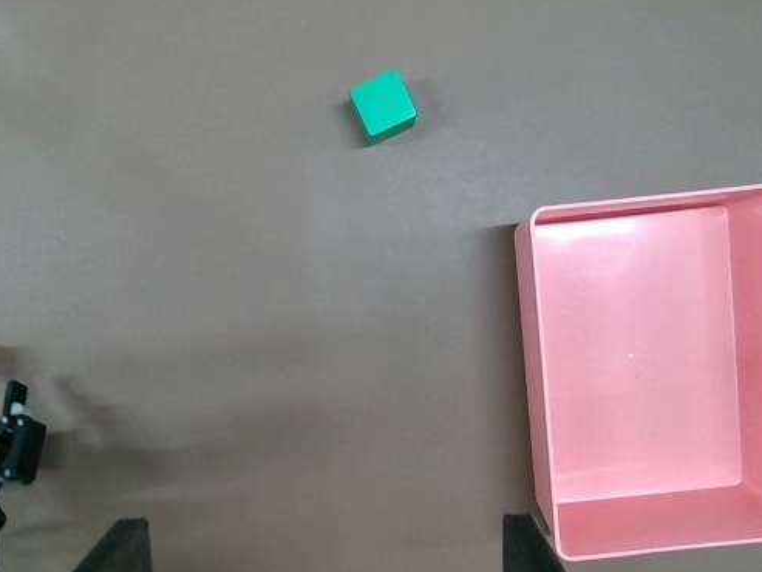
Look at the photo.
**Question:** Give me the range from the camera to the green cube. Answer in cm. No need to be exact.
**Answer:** 56

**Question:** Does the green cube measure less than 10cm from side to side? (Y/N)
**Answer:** Y.

